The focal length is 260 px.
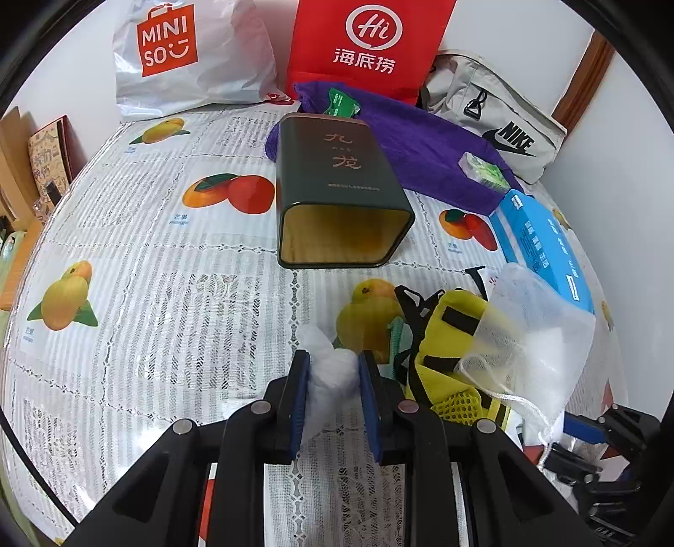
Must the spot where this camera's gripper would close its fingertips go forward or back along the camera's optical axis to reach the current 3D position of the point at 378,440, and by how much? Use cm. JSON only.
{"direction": "back", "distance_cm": 6.2}

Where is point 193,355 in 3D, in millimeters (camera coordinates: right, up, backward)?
(-81, -37, -133)

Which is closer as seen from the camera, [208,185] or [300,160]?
[300,160]

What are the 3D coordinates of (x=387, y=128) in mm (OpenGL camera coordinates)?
(80, 240, -319)

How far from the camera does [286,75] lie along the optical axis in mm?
300

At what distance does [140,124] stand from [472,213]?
18.59 inches

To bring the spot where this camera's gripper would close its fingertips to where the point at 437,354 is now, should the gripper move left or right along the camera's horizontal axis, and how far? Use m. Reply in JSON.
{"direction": "right", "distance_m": 0.061}

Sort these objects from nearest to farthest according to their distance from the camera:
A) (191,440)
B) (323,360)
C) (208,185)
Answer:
1. (191,440)
2. (323,360)
3. (208,185)

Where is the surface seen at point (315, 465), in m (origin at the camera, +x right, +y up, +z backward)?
(-0.009, -0.095, -0.119)

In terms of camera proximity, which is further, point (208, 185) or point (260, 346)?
point (208, 185)

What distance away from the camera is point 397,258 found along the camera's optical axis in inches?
7.99

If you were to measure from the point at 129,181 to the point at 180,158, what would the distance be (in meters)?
0.06

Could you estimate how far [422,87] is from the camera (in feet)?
1.10

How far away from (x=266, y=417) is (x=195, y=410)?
76mm

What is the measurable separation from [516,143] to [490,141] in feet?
0.20

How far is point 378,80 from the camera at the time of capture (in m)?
0.31

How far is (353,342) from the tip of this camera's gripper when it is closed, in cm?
3.2

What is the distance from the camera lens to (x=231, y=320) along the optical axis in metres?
0.15

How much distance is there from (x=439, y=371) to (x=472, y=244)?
0.16 metres

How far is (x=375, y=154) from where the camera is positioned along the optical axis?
0.16 metres

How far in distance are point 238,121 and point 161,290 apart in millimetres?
246

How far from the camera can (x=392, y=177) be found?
15.3cm

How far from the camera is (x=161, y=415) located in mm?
111

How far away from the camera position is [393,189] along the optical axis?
14.6 cm

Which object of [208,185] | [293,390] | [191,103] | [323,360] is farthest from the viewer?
[191,103]

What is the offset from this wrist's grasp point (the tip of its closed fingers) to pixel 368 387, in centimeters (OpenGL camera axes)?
(1.4, -0.1, 3.7)
